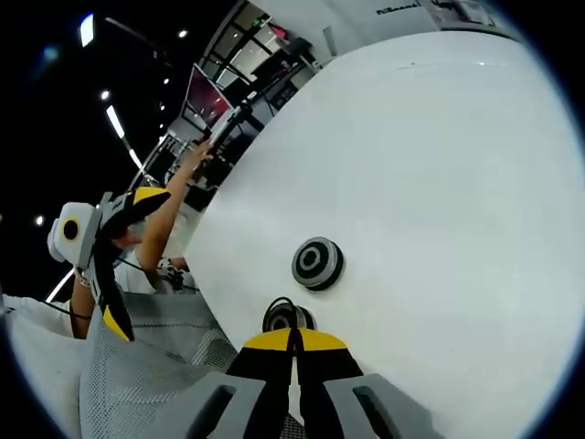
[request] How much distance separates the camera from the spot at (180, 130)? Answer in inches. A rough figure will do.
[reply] 154 in.
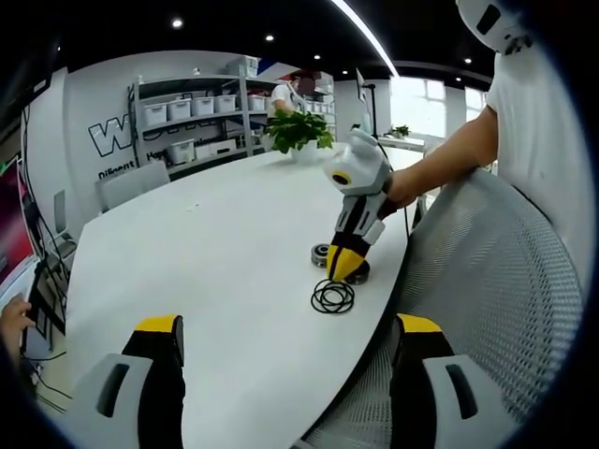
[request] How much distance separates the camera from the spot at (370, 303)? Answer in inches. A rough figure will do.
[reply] 9 in.
